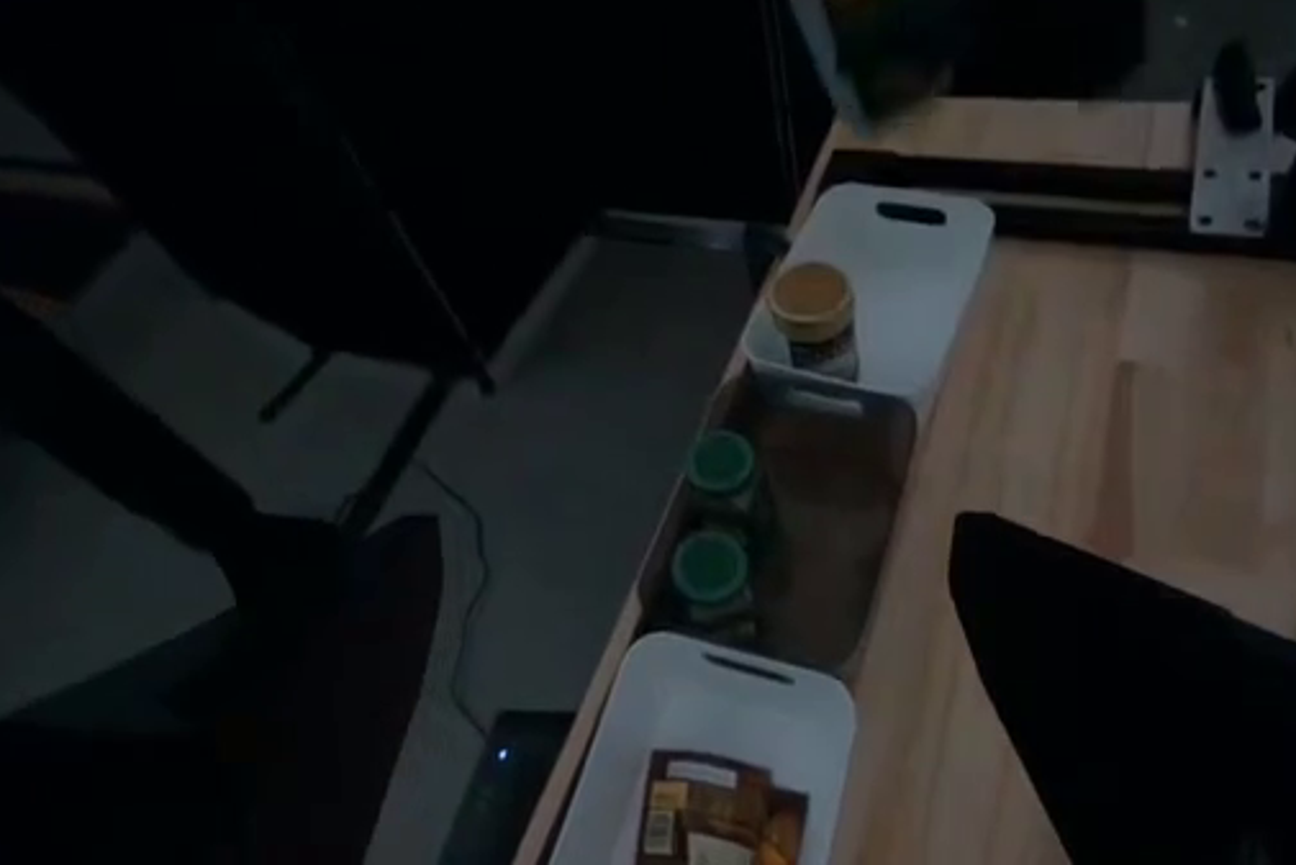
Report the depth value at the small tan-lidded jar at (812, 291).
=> Approximately 23.1 in
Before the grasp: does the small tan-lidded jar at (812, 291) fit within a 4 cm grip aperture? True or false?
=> False
